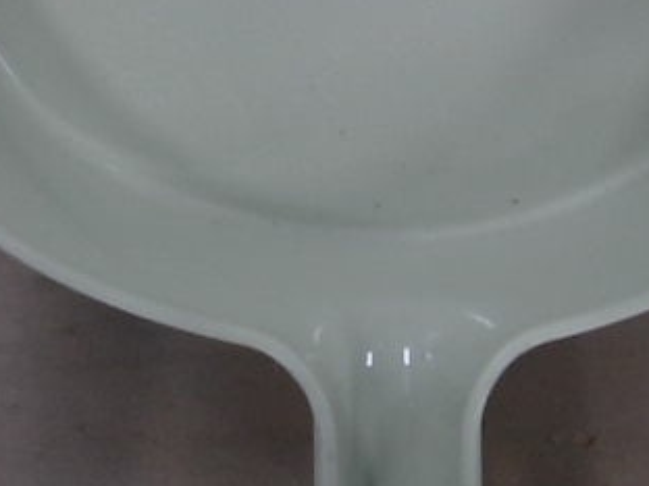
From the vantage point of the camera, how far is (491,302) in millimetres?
209

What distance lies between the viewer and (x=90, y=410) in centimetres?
23.9

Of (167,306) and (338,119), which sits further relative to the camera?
(338,119)

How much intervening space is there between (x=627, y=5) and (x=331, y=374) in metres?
0.109

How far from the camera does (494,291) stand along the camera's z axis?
211 mm

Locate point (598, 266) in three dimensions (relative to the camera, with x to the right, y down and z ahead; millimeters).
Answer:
(59, 5, 205)

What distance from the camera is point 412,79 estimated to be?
0.227 metres

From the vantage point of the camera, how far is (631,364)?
0.770 feet

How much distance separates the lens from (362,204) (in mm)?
229

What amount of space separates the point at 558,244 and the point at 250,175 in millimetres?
73

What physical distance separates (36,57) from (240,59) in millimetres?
46

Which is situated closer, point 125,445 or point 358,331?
point 358,331

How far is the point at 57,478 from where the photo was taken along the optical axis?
0.791 ft

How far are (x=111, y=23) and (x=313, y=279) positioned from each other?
0.075 meters

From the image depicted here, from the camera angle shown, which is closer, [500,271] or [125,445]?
[500,271]

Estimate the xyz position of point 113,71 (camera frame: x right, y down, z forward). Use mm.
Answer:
(-48, -39, 228)

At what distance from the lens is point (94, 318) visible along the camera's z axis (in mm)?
236

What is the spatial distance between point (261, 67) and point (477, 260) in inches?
2.64

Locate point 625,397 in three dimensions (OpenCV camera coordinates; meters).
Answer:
(0.075, 0.039, 0.236)

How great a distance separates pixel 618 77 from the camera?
0.224 meters

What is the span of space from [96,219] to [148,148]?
0.022 meters
